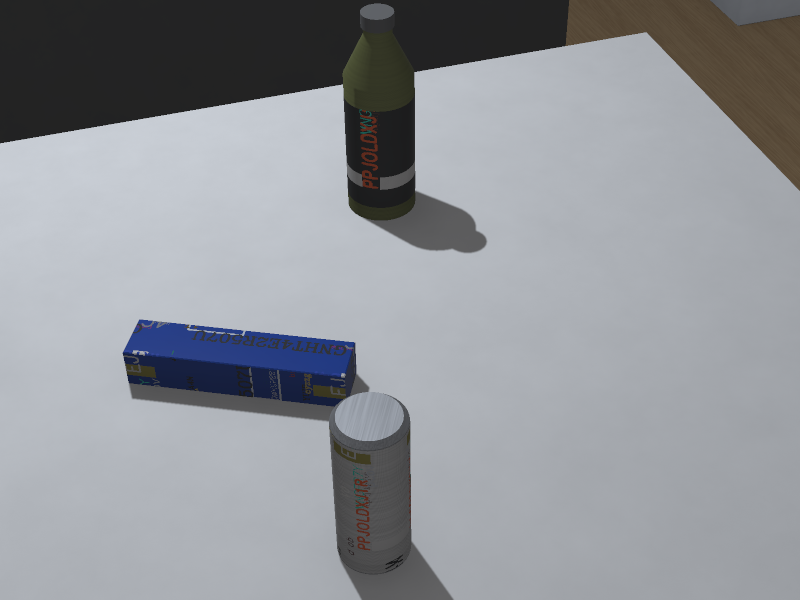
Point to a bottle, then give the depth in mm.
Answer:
(379, 120), 1154 mm

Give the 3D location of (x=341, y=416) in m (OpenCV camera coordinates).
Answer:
(-0.038, 0.076, 0.838)

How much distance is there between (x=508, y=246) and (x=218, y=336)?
29.8 centimetres

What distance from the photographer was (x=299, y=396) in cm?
103.3

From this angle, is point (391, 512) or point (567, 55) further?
point (567, 55)

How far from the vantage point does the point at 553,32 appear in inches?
69.00

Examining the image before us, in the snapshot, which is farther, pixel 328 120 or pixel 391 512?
pixel 328 120

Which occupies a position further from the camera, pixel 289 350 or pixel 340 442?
pixel 289 350

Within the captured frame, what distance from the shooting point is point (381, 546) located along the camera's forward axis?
0.882 meters

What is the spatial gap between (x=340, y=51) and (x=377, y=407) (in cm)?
91.6

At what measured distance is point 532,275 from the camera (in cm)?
116.0

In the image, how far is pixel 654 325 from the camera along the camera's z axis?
3.627 ft

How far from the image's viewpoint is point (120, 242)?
3.951 ft

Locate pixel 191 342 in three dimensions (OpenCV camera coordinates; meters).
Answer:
(-0.169, 0.034, 1.043)

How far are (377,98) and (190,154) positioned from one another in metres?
0.264

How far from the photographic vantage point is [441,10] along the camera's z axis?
1678 millimetres

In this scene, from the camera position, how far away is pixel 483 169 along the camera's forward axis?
1289mm

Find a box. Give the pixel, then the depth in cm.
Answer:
[240,362], 102.4 cm

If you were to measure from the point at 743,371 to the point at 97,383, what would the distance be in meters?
0.531
